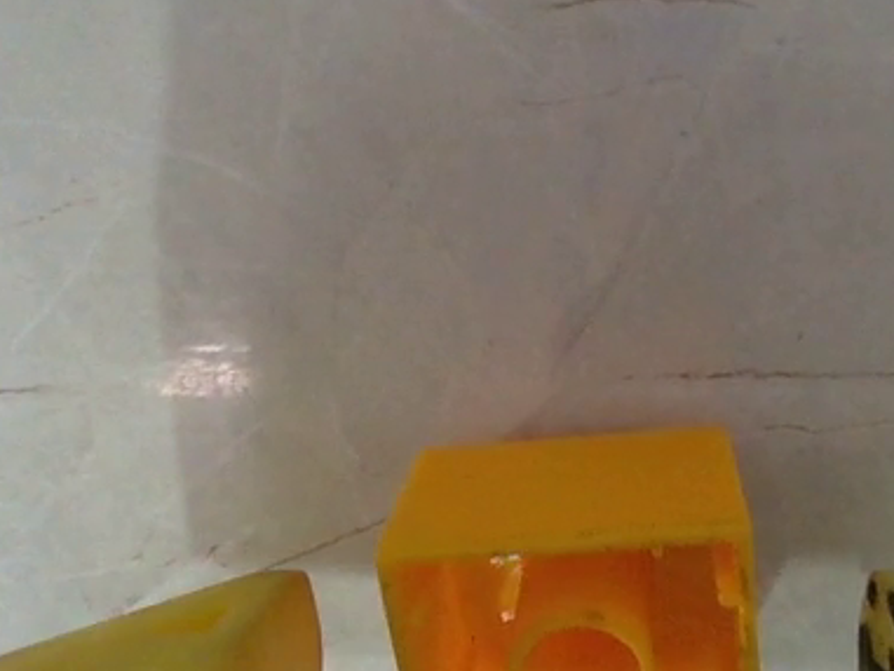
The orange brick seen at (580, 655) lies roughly 0.4 cm from the fingertips.
